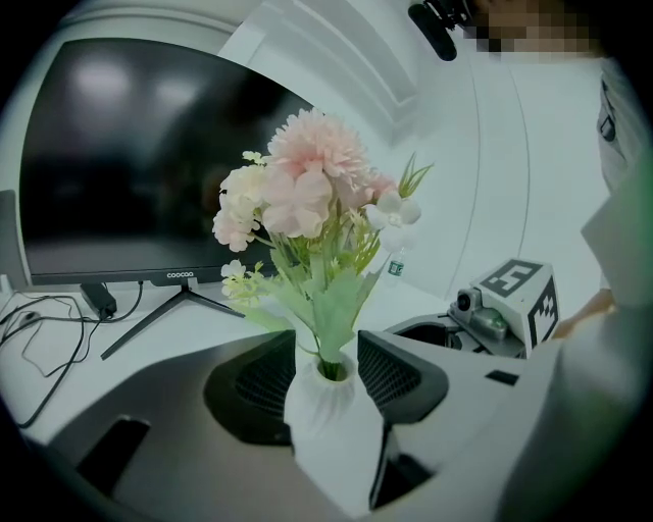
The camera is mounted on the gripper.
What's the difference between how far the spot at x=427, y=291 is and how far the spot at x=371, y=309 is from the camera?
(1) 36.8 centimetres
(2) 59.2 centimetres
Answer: 1
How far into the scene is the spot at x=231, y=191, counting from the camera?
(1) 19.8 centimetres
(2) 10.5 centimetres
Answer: 2
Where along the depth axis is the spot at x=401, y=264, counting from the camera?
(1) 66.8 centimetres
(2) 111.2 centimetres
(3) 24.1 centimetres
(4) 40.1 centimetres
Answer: 1
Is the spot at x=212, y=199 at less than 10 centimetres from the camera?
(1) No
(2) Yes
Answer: 1
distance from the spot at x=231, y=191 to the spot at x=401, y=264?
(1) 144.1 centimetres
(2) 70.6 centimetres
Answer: 2
